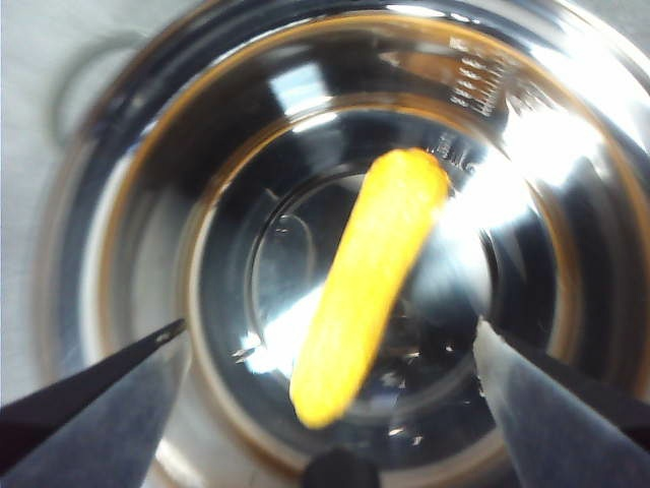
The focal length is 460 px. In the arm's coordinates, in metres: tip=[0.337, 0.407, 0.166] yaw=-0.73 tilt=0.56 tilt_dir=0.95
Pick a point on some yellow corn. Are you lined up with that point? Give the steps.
Yellow corn: pixel (368, 279)
Going straight down, the gripper lands at: (342, 330)
Error right in the image ~ 0.012 m
Error up in the image ~ 0.023 m
Image right, in the arm's axes = (cos(yaw), sin(yaw)) = (cos(-0.73), sin(-0.73)) = (0.745, -0.667)
Image up, in the arm's axes = (-sin(yaw), cos(yaw)) = (0.667, 0.745)
Move = error right * image right + error up * image up = 0.012 * (0.745, -0.667) + 0.023 * (0.667, 0.745) = (0.024, 0.009) m
New position = tip + move = (0.337, 0.407) + (0.024, 0.009) = (0.361, 0.416) m
Length of the move = sqrt(0.024**2 + 0.009**2) = 0.026 m
Lined up (within 0.02 m)? 0.026 >= 0.02, so no
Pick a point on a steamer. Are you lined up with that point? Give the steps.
Steamer: pixel (121, 204)
Going straight down, the gripper lands at: (342, 330)
Error right in the image ~ -0.089 m
Error up in the image ~ 0.050 m
Image right, in the arm's axes = (cos(yaw), sin(yaw)) = (cos(-0.73), sin(-0.73)) = (0.745, -0.667)
Image up, in the arm's axes = (-sin(yaw), cos(yaw)) = (0.667, 0.745)
Move = error right * image right + error up * image up = -0.089 * (0.745, -0.667) + 0.050 * (0.667, 0.745) = (-0.033, 0.097) m
New position = tip + move = (0.337, 0.407) + (-0.033, 0.097) = (0.304, 0.504) m
Length of the move = sqrt((-0.033)**2 + 0.097**2) = 0.102 m
Lined up (within 0.02 m)? 0.102 >= 0.02, so no
